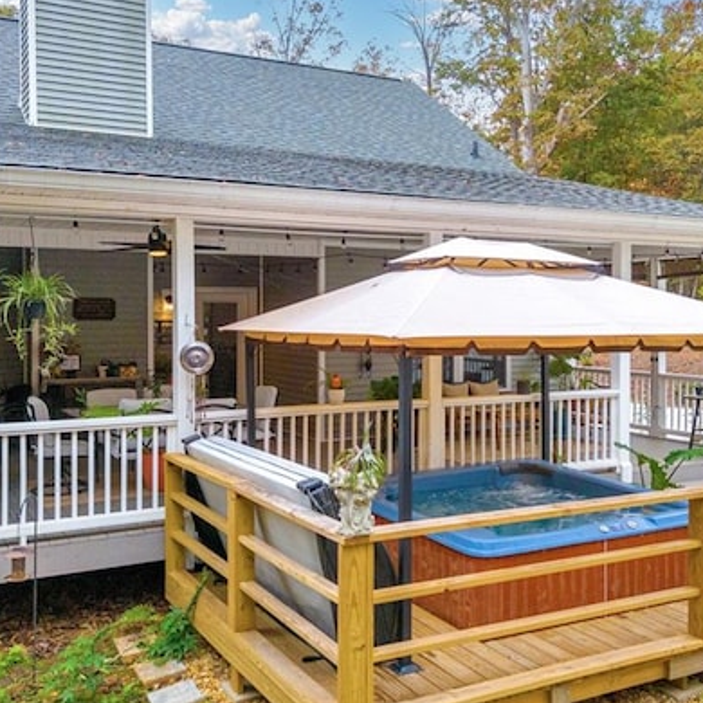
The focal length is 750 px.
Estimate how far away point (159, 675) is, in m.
4.65
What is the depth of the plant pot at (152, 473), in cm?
639.5
